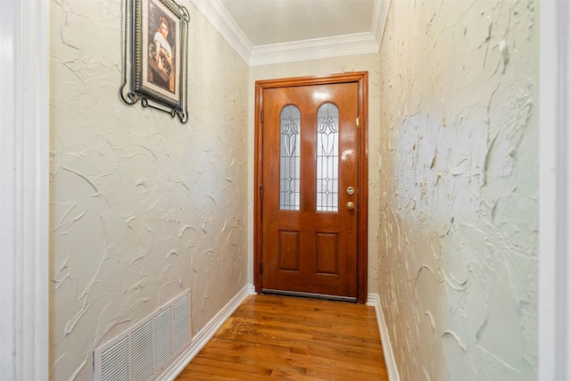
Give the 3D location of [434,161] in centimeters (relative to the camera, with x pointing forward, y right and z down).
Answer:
(80, 45, -9)

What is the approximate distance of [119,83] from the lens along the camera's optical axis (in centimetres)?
114

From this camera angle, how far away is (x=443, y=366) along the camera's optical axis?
2.31 ft

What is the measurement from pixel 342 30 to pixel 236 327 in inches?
101

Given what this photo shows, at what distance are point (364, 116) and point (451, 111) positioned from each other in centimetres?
180

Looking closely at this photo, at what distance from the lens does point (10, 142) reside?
789mm

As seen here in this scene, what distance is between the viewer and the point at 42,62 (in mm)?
817

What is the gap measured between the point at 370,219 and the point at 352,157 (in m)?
0.58

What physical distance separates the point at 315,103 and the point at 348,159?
610 mm

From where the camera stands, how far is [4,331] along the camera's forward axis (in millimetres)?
797

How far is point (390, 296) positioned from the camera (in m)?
1.62

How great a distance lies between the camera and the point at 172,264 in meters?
1.50

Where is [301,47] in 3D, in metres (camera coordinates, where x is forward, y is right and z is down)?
(2.47, 0.15, -1.34)

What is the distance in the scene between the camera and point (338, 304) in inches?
94.3

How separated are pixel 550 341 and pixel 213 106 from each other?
1.99 metres

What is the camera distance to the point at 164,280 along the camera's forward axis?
144cm

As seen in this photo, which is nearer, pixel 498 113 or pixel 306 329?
pixel 498 113

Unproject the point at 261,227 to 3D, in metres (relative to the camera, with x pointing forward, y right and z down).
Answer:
(2.62, -0.23, 0.36)

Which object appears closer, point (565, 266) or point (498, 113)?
point (565, 266)

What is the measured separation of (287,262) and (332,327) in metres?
0.73

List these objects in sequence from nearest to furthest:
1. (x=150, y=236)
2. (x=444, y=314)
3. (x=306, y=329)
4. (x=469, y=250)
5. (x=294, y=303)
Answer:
(x=469, y=250), (x=444, y=314), (x=150, y=236), (x=306, y=329), (x=294, y=303)

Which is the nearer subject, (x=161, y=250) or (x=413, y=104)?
(x=413, y=104)

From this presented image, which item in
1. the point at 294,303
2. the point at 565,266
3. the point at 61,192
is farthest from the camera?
the point at 294,303
